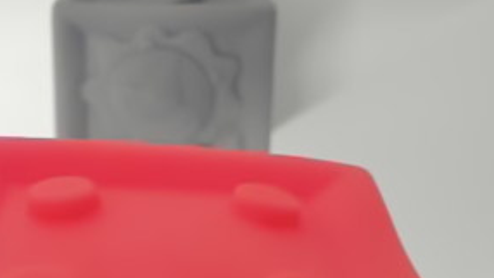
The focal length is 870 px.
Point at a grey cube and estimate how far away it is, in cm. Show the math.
Location: (166, 61)
Opposite edges: (55, 55), (271, 64)
Size in pixels = √((271 − 55)² + (64 − 55)²) = 216 px
True size ≈ 5.3 cm
Depth = focal length × true size ÷ size in pixels = 870 × 5.3 ÷ 216 = 21.3 cm
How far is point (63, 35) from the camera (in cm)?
21.1
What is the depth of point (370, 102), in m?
0.269
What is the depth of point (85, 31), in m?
0.212
